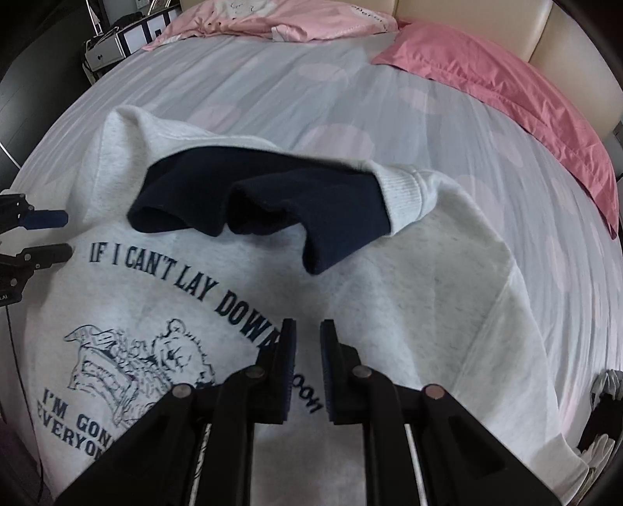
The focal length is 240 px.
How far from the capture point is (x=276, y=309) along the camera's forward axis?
5.71 inches

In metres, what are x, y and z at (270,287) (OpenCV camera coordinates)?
(-0.026, 0.022, 0.152)

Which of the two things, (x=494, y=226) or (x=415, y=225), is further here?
(x=494, y=226)

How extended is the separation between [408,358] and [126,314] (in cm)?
20.0

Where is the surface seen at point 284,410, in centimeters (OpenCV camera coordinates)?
(-0.9, 5.0, 6.4)

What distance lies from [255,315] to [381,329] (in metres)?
0.077

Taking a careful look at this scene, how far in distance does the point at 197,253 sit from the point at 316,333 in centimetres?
10.2

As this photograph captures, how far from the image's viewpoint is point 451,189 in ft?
0.409

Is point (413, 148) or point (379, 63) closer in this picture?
point (413, 148)

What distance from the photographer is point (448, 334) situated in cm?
12.6

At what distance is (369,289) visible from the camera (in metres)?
0.144

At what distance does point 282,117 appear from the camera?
22.5 centimetres

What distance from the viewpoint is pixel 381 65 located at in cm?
30.4

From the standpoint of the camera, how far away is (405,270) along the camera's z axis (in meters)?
0.151

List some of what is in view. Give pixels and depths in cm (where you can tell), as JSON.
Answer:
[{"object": "padded headboard", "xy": [564, 42]}, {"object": "bed", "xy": [272, 78], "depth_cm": 26.6}, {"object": "ribbed grey cuff", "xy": [405, 198], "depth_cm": 11.9}]

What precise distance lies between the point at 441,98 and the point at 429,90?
0.085ft

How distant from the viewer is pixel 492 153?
0.228m

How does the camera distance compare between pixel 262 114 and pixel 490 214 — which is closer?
pixel 490 214
